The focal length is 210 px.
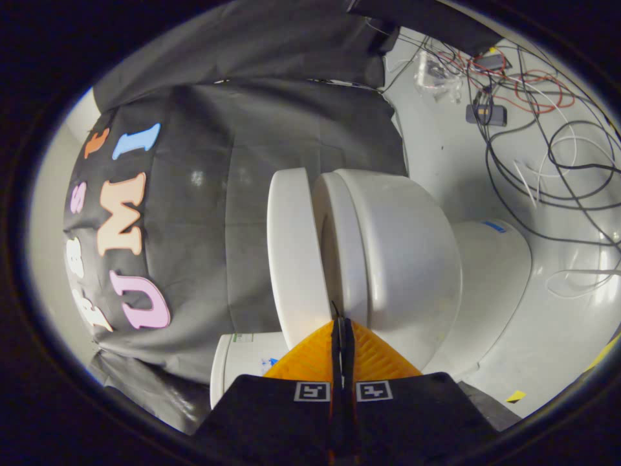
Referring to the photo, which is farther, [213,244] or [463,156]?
[213,244]

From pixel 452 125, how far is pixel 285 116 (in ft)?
1.887

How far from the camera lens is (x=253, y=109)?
0.678 meters

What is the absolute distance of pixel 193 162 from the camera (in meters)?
0.656

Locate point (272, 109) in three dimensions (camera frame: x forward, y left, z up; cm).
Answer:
(68.1, 16.9, 54.2)

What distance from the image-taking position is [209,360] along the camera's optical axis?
2.199ft

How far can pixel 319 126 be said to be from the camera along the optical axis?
2.279ft

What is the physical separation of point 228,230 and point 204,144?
1.291ft

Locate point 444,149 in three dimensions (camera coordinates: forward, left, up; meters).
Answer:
(0.463, -0.359, 0.279)

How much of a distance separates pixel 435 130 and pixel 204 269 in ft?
2.971

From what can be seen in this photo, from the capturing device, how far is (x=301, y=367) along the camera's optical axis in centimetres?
8.5

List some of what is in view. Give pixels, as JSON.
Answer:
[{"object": "seat", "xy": [341, 249]}, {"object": "bowl", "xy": [408, 259]}, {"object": "toilet lid", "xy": [294, 249]}, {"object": "pale floor", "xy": [568, 336]}, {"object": "white tank", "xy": [248, 363]}, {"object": "small dark box", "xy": [486, 115]}]

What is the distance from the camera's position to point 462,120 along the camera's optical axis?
360 mm

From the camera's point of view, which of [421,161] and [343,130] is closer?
[421,161]

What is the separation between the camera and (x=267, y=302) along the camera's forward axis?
2.290ft

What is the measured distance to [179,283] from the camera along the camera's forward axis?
25.86 inches

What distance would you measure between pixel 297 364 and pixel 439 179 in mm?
618

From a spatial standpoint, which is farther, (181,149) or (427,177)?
(181,149)
